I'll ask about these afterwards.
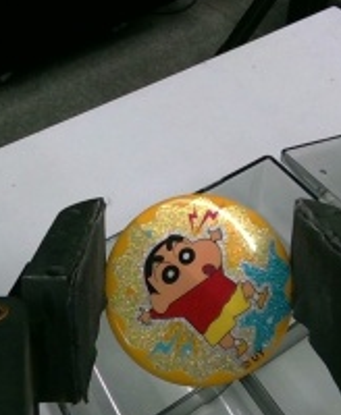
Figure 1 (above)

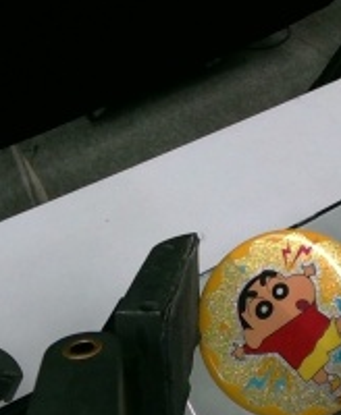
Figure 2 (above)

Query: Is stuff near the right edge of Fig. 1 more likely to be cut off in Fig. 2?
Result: yes
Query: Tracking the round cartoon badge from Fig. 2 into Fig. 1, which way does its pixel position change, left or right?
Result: left
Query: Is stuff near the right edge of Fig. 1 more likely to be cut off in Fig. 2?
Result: yes
